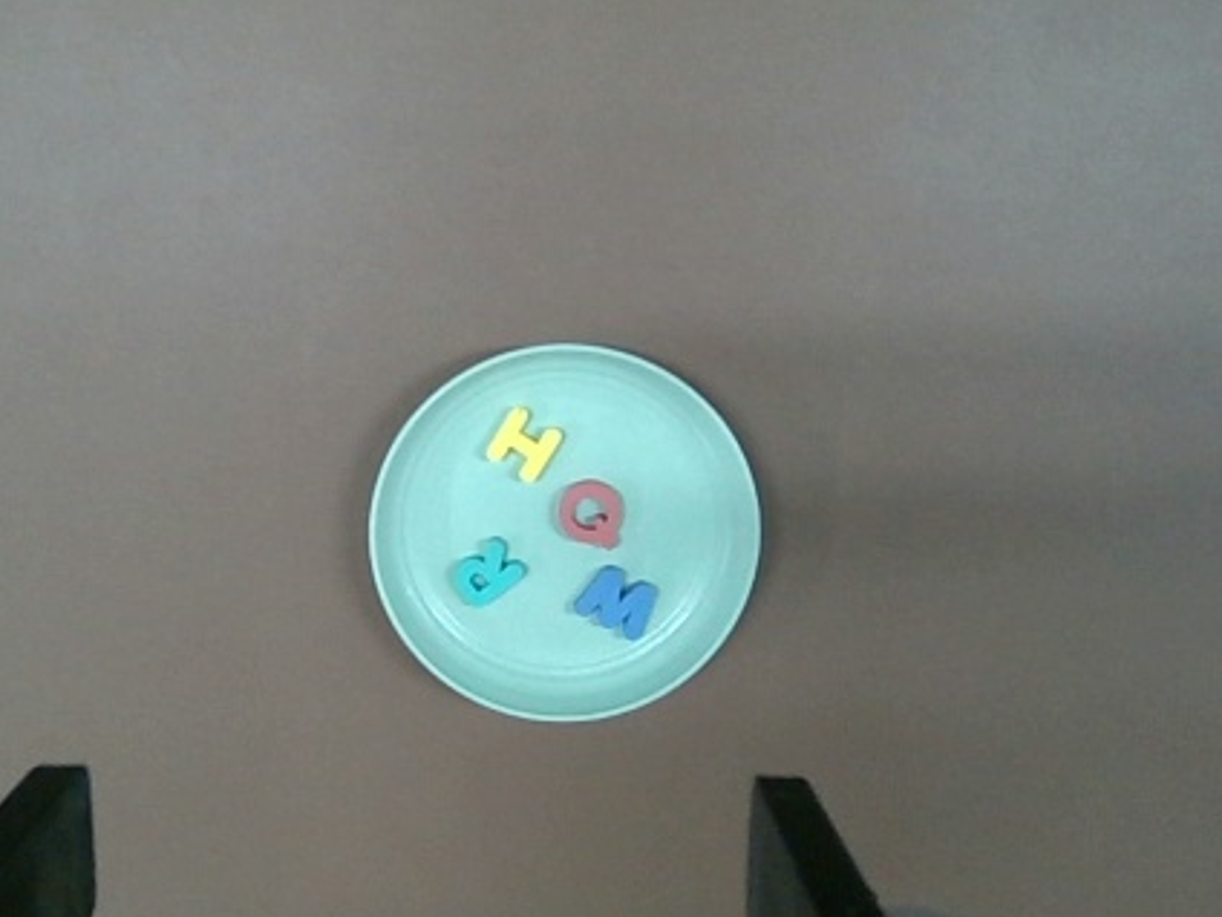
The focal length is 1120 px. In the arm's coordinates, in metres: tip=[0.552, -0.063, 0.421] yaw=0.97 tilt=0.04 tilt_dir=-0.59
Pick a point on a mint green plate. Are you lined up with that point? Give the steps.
Mint green plate: pixel (563, 635)
Where the gripper would land: (474, 429)
Gap right in the picture ≈ 0.046 m
Gap up in the picture ≈ -0.114 m
Picture right, in the arm's axes = (cos(yaw), sin(yaw)) = (cos(0.97), sin(0.97)) = (0.565, 0.825)
Picture up, in the arm's axes = (-sin(yaw), cos(yaw)) = (-0.825, 0.565)
Move = gap right × picture right + gap up × picture up = 0.046 × (0.565, 0.825) + (-0.114) × (-0.825, 0.565) = (0.120, -0.026) m
New position = tip + move = (0.552, -0.063) + (0.120, -0.026) = (0.672, -0.089) m
Distance to move = √(0.120² + (-0.026)²) = 0.123 m
Lined up (within 0.02 m)? 0.123 ≥ 0.02, so no
